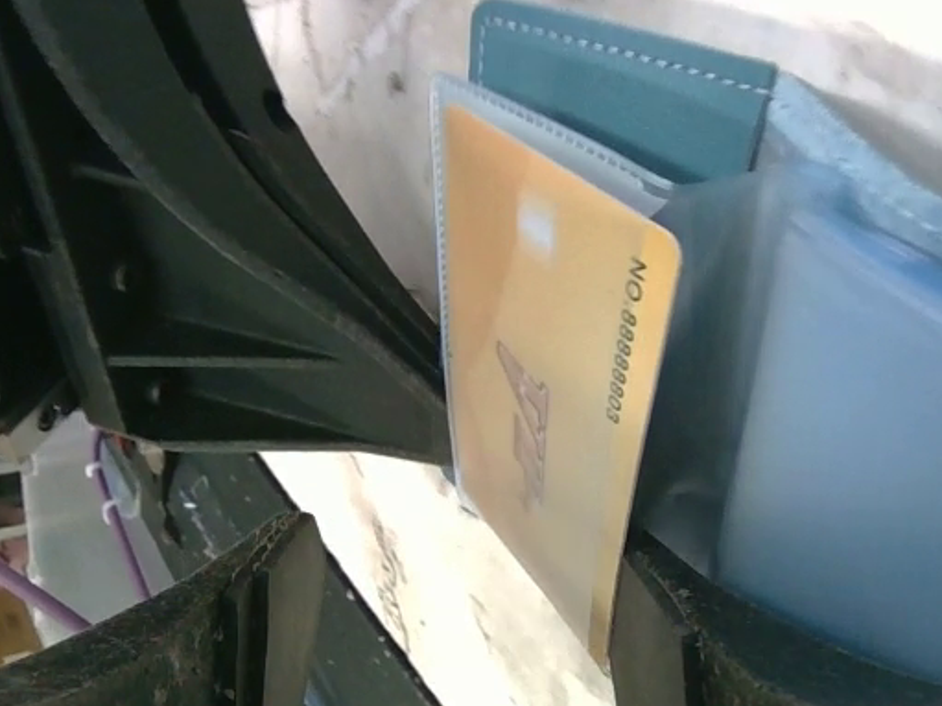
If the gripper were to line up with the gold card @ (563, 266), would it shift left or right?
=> Hmm, right.
